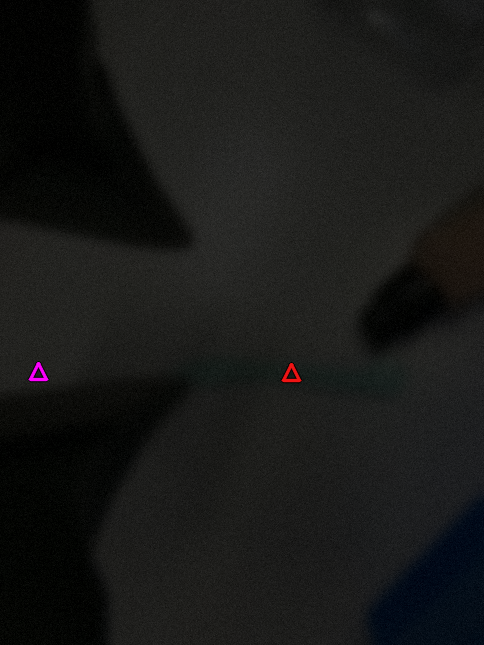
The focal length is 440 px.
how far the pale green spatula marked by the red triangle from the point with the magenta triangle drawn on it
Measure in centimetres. 13 cm.
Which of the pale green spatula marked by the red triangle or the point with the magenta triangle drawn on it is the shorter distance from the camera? The pale green spatula marked by the red triangle.
